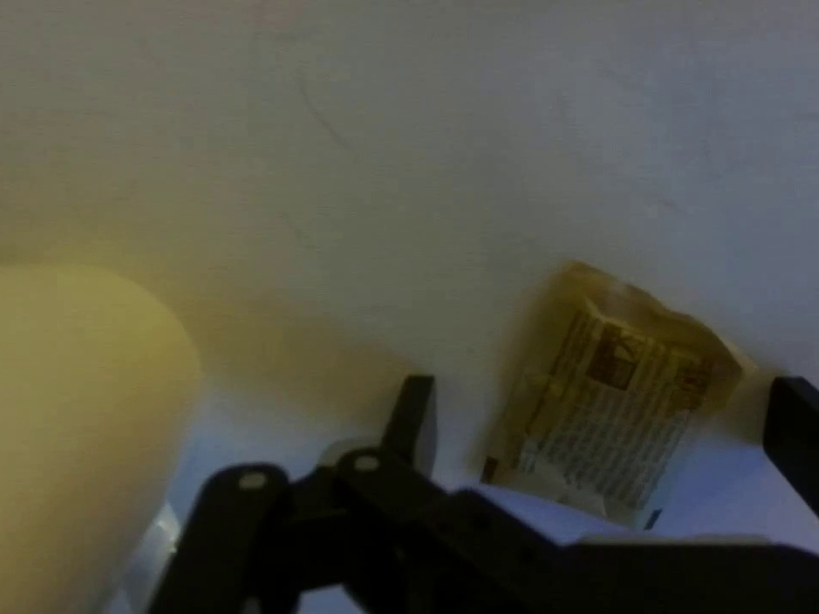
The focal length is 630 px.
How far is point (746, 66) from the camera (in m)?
0.138
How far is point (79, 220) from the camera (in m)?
0.144
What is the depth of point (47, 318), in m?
0.118
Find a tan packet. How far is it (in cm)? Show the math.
Pixel: (630, 376)
Edge pixels: (571, 506), (660, 304)
Apparent size = √((660 − 571)² + (506 − 304)²) = 221 px
Physical size ≈ 5.9 cm
Distance = focal length × physical size ÷ apparent size = 630 × 5.9 ÷ 221 = 16.8 cm
